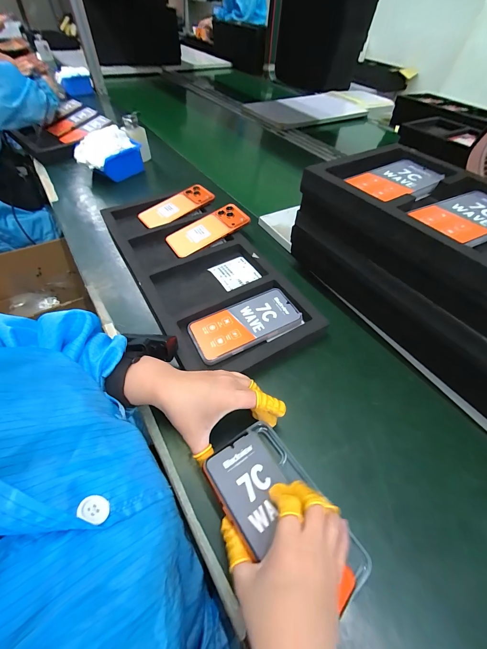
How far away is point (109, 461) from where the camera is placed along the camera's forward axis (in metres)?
0.211

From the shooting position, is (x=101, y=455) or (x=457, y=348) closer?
(x=101, y=455)

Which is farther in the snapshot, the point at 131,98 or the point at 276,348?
the point at 131,98

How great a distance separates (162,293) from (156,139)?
0.721 m

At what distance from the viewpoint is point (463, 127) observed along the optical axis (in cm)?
88.0

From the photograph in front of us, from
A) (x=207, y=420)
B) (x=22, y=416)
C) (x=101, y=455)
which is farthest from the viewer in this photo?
(x=207, y=420)

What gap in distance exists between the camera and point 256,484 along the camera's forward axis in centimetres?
26.8

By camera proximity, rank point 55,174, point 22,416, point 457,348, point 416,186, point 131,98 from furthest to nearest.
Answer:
1. point 131,98
2. point 55,174
3. point 416,186
4. point 457,348
5. point 22,416

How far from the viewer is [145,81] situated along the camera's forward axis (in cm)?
130.4

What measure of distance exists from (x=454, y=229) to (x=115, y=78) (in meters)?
1.750

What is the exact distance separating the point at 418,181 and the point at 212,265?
0.348m

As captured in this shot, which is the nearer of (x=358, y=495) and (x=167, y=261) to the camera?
(x=358, y=495)

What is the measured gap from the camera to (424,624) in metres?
0.235

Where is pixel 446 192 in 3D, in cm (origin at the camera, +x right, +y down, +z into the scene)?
(28.2, -18.4, 37.3)

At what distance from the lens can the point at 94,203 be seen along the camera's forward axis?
2.132 ft

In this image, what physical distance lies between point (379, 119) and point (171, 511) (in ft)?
5.138

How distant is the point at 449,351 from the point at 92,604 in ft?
1.312

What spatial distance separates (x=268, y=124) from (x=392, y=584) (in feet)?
4.102

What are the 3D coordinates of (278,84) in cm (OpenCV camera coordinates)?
(18.8, -130.4, 145.0)

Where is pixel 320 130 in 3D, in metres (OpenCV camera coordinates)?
(0.314, -0.794, 1.095)

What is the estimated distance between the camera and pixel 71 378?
0.225 metres

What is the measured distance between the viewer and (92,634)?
14.5cm

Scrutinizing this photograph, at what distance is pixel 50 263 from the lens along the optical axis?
951mm
